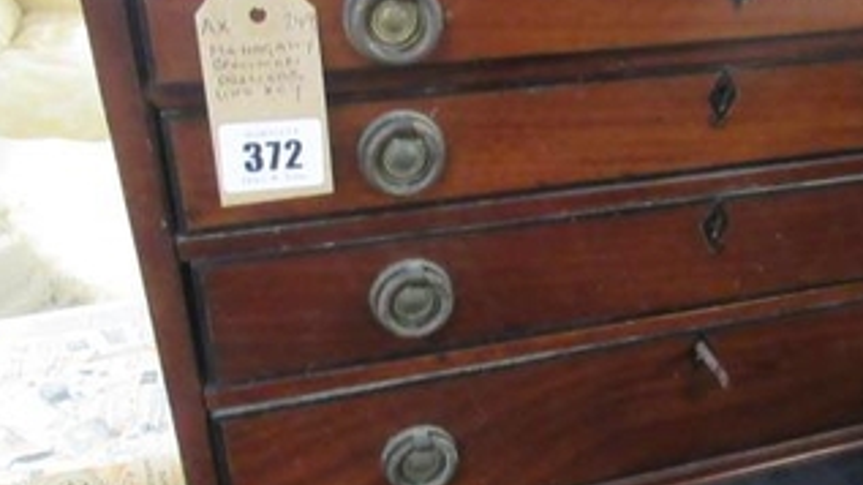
[request] Give me the range from the camera to the printed paper tag.
[reply] 71.2 cm.
[request] Please report the distance between the lens and the number 372 label seen at (270, 156).
[reply] 72.9 cm.
[request] Find the distance between the point at (140, 104) and the camera.
[reply] 70.5 cm.
[request] Hey, which is nearer the camera, the point at (654, 83) or the point at (834, 363)?
[reply] The point at (654, 83).
[request] From the camera, how far is the mahogany chest of drawers?
[reply] 80.8 cm.
[request] What distance separates the point at (243, 309) from the camera?
[reply] 77.2 cm.
